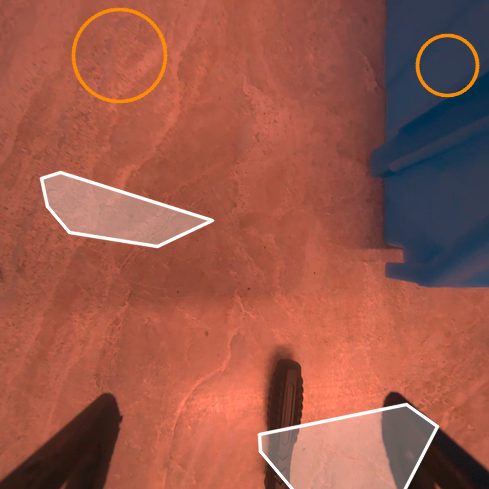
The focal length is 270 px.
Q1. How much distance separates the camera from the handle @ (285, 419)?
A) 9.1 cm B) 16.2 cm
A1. B

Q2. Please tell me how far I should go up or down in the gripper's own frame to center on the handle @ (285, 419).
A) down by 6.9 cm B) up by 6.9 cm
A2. A

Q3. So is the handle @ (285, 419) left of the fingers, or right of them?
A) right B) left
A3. A

